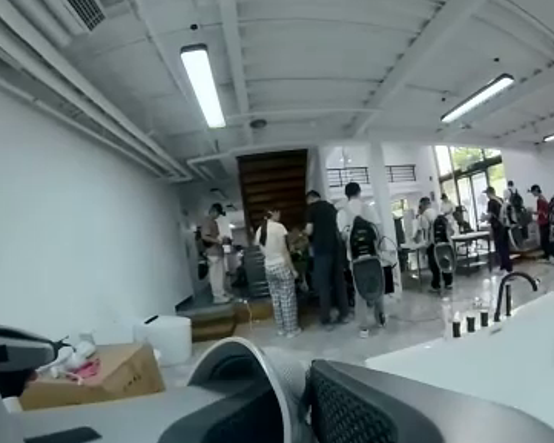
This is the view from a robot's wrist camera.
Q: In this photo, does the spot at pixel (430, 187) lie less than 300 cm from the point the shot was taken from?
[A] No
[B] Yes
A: [A] No
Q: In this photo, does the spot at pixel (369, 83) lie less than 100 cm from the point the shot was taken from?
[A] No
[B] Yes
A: [A] No
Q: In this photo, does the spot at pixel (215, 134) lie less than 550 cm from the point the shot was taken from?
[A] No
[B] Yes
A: [B] Yes
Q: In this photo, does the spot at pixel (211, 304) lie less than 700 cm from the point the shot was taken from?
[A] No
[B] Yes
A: [B] Yes
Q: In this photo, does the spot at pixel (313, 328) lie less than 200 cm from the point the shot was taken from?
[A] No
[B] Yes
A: [A] No
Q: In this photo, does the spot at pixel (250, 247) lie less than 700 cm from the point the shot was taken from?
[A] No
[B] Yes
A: [B] Yes
